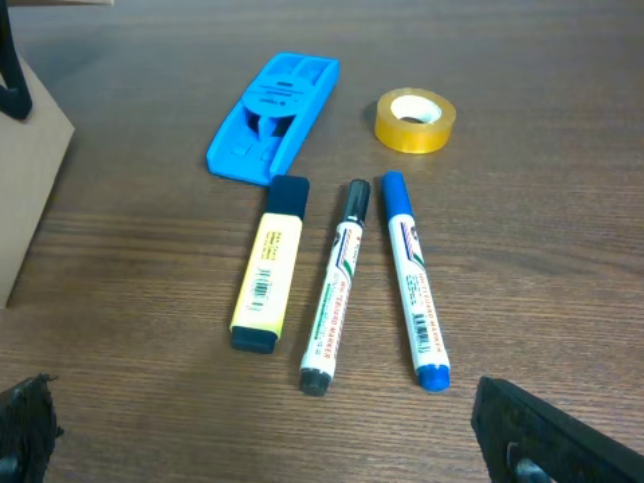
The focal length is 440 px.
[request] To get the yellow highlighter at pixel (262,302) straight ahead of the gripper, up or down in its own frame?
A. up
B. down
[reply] B. down
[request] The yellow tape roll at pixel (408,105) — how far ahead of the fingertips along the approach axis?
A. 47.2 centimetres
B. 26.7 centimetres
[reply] B. 26.7 centimetres
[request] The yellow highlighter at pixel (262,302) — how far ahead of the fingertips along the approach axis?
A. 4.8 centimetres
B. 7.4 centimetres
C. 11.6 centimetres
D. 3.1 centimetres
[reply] C. 11.6 centimetres
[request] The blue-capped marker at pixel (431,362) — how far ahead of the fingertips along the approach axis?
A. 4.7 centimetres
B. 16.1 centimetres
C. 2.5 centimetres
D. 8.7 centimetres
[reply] D. 8.7 centimetres
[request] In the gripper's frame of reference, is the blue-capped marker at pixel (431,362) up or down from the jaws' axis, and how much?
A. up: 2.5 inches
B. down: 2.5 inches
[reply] B. down: 2.5 inches
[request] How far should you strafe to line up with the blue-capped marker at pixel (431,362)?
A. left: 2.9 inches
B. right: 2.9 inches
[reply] B. right: 2.9 inches
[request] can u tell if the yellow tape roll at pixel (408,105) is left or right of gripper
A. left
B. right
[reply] B. right
